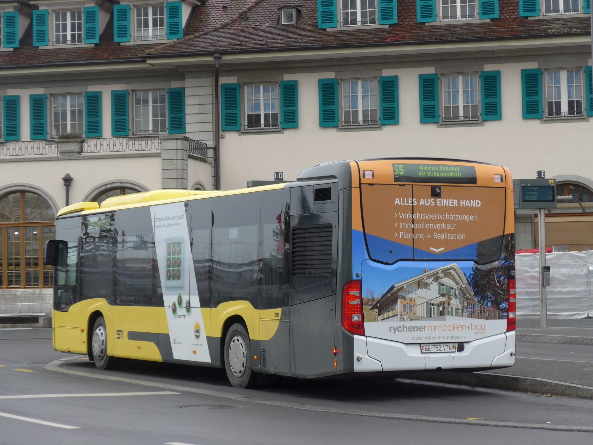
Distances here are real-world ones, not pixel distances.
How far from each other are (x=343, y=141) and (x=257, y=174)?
3038 mm

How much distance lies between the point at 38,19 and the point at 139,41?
3787mm

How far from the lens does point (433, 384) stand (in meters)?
12.8

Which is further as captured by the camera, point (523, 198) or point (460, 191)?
point (523, 198)

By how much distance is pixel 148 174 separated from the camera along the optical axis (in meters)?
29.0

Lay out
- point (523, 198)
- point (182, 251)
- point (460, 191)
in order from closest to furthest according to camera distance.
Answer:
point (460, 191) → point (182, 251) → point (523, 198)

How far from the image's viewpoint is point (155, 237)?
14742 mm

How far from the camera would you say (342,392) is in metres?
12.2

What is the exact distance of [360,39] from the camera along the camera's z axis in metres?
29.4

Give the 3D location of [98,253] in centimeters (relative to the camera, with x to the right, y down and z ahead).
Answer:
(-345, 55, 1634)

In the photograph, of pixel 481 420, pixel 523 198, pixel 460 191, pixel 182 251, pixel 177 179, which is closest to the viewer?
pixel 481 420

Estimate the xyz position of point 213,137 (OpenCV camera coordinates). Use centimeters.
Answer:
(-273, -280, 3088)

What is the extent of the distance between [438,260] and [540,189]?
28.9 ft

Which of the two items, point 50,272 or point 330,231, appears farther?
point 50,272

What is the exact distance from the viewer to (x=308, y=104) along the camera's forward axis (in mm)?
30375

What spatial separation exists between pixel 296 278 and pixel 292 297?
0.81 feet

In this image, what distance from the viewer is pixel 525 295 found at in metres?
25.0

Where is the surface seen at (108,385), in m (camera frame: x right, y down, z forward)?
(-2.69, 2.33, 13.44)

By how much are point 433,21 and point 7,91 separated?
49.0 ft

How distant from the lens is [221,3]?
34.5m

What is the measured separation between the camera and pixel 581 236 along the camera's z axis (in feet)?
94.8

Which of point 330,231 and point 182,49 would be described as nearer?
point 330,231

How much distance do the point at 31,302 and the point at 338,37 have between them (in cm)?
1274
